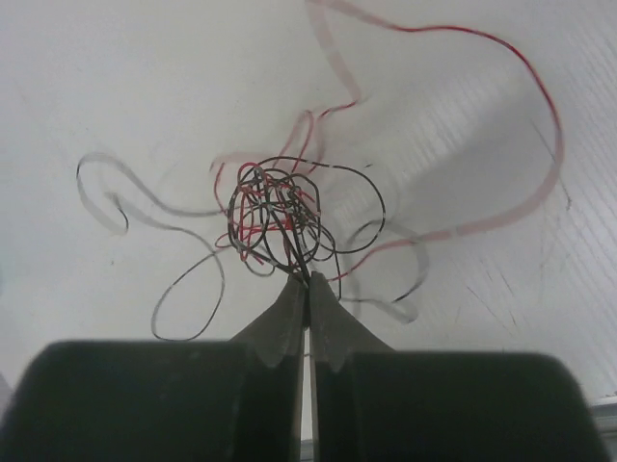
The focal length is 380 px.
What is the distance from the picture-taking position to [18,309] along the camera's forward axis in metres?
0.600

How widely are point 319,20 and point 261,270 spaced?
0.646 feet

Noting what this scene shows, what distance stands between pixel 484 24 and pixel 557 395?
22.7cm

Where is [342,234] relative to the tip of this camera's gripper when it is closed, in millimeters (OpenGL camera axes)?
(24, 16, -131)

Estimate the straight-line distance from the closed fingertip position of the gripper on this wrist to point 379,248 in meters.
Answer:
0.130

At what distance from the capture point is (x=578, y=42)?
188 millimetres

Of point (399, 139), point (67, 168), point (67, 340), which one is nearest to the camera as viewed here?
point (399, 139)

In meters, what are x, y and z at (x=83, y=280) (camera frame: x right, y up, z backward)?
(-0.296, -0.062, -0.478)

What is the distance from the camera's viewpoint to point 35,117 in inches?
16.89

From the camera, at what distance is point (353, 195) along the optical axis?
0.878ft

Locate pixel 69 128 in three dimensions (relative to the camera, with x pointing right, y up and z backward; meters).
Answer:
(-0.264, 0.113, -0.403)

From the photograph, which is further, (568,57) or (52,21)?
(52,21)

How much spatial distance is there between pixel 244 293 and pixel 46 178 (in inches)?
12.14

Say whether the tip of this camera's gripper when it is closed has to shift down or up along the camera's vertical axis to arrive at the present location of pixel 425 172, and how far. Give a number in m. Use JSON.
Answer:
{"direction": "up", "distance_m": 0.056}

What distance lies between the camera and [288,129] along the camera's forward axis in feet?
0.910

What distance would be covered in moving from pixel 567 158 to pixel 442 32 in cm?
9.8

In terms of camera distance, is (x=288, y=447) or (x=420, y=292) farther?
(x=420, y=292)

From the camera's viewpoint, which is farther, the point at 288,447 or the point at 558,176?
the point at 558,176

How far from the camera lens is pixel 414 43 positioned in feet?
0.731

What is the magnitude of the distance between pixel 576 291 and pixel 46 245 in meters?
0.584

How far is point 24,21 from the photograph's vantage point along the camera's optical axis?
1.281ft

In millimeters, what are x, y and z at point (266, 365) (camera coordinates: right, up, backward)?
(-5, -15, -41)

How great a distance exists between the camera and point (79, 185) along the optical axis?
0.424m

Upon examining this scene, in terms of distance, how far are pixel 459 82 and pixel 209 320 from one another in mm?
306

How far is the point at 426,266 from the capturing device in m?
0.257

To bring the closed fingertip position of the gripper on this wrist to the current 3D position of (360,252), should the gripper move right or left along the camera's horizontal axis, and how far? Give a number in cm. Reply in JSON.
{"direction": "right", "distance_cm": 3.6}

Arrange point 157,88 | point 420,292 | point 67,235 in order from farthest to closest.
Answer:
point 67,235 → point 157,88 → point 420,292
